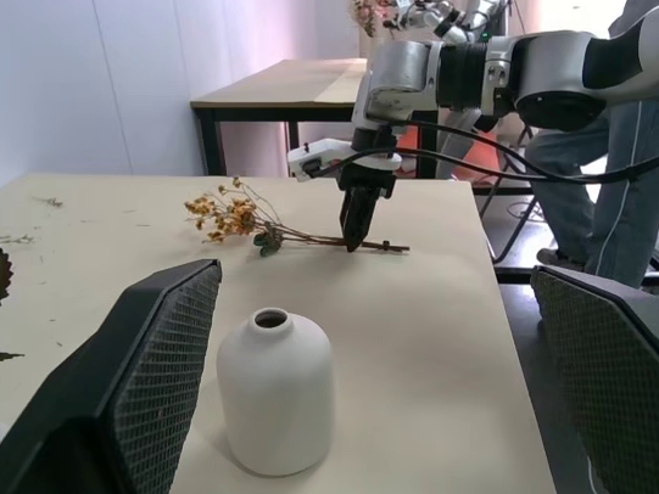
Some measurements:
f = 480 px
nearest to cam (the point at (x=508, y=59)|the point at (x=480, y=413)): the point at (x=480, y=413)
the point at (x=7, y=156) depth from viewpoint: 828 mm
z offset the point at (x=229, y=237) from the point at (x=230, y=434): 314 mm
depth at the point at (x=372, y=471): 298 mm
